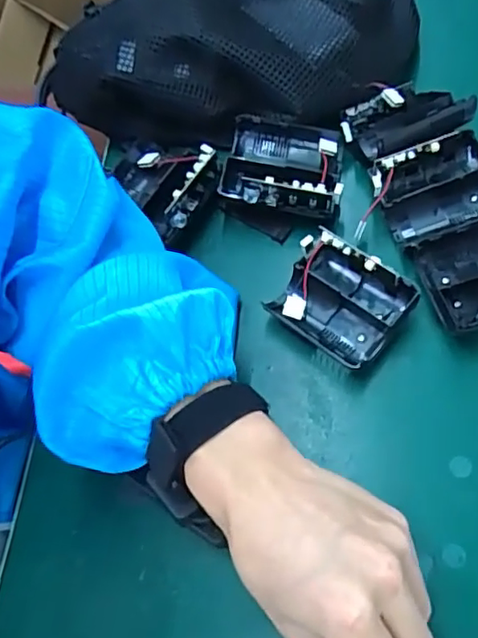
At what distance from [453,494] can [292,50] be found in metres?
0.314

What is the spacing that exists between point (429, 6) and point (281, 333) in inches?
13.13

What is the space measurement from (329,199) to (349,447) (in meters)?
0.163

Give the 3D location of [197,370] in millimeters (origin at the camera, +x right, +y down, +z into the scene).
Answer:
(-17, 26, 297)

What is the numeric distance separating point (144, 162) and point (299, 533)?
11.61 inches

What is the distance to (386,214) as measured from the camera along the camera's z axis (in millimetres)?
403

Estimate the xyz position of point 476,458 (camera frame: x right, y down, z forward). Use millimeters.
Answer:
(145, 84, 335)

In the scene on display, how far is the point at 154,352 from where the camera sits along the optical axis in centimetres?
29.0

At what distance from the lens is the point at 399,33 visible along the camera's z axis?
44.4 centimetres

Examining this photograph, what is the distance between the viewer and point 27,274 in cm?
32.3

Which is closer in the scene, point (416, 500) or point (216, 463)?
point (216, 463)

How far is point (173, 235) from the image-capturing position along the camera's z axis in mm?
407

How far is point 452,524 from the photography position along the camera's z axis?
32.3cm

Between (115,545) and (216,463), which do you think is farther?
(115,545)

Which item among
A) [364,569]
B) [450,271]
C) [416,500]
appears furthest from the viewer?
[450,271]

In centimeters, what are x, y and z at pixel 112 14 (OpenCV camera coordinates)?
(-8.1, -21.0, 44.1)

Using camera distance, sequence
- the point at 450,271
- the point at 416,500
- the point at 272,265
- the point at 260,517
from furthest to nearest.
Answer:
the point at 272,265, the point at 450,271, the point at 416,500, the point at 260,517

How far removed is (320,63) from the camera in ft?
1.374

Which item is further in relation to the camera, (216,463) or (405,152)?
(405,152)

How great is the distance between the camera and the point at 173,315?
29.0 cm

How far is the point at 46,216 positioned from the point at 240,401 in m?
0.141

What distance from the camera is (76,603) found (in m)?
0.344

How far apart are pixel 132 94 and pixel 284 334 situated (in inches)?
7.76
